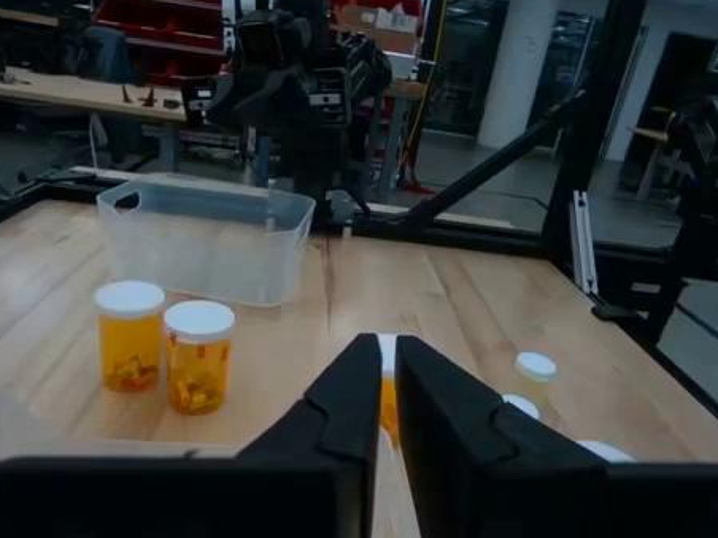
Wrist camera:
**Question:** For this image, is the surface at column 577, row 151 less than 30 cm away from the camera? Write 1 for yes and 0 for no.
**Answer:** 0

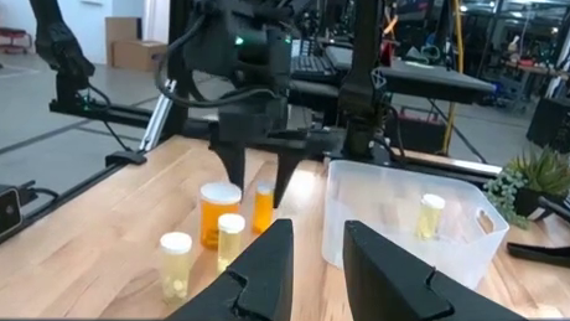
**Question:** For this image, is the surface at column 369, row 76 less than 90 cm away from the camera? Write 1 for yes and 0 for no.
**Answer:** 1

